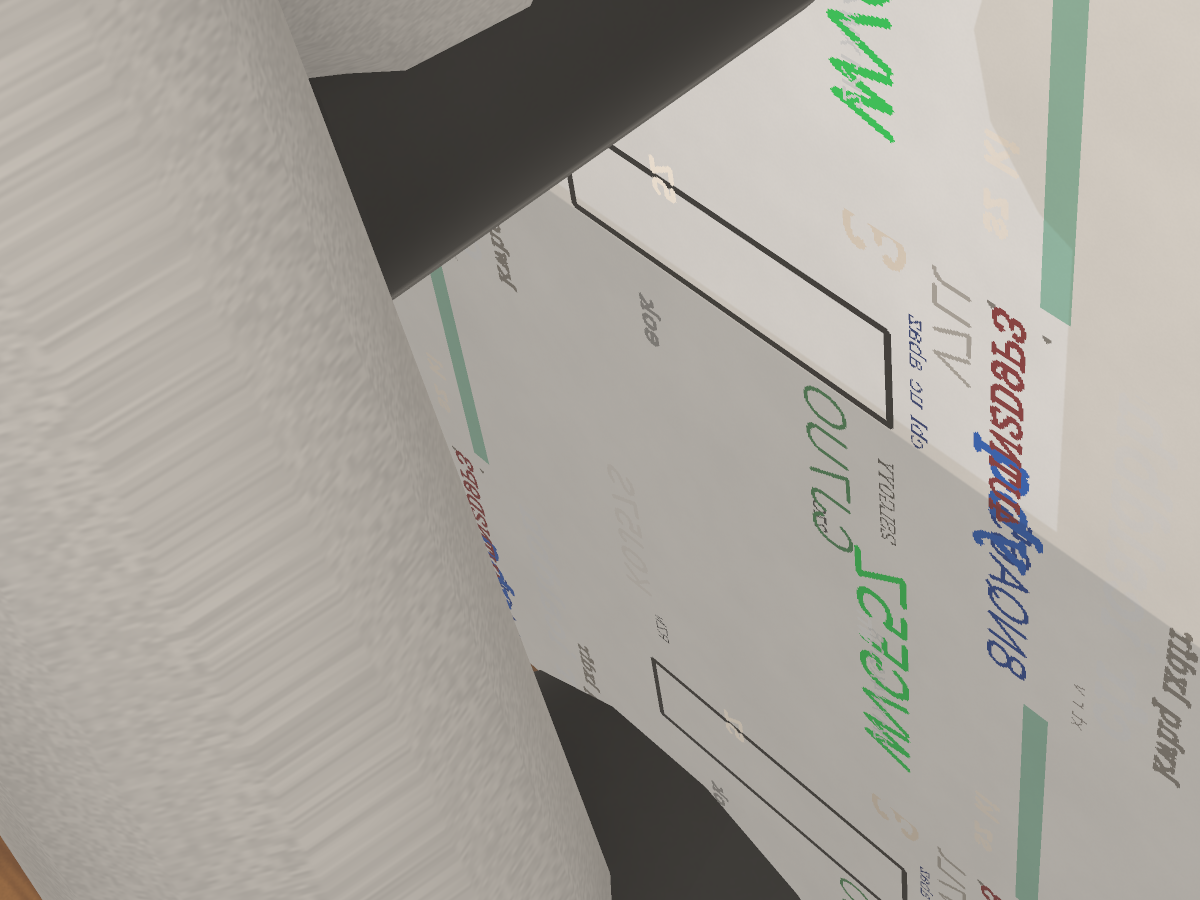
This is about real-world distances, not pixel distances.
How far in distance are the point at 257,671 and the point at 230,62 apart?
0.208 ft

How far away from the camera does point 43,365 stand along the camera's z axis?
0.202 m

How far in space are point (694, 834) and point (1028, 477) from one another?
0.426 m

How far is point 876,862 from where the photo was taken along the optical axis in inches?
39.85

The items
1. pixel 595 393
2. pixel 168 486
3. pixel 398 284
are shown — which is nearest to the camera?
pixel 168 486

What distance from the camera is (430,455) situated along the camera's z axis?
250mm

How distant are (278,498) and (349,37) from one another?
0.222ft

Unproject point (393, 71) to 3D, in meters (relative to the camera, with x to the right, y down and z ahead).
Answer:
(-0.026, -0.047, 0.284)

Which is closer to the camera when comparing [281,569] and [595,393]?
[281,569]

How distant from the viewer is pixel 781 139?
0.714m

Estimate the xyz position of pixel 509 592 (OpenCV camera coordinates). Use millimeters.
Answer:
(-47, 74, 1187)

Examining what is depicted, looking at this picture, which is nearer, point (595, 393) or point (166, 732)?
point (166, 732)

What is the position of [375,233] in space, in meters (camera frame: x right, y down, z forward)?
(-0.029, -0.028, 0.293)

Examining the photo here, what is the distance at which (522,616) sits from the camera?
1.194 m

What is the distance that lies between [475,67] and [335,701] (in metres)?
0.091

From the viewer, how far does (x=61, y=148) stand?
0.633 feet

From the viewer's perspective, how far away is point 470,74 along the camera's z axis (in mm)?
291

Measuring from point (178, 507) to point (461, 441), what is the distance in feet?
2.921

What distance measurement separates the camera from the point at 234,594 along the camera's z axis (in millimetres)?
226

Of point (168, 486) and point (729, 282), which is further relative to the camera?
point (729, 282)

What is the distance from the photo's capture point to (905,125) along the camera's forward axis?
657 mm

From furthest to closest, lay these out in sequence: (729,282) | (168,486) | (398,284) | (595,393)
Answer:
(595,393) > (729,282) > (398,284) > (168,486)
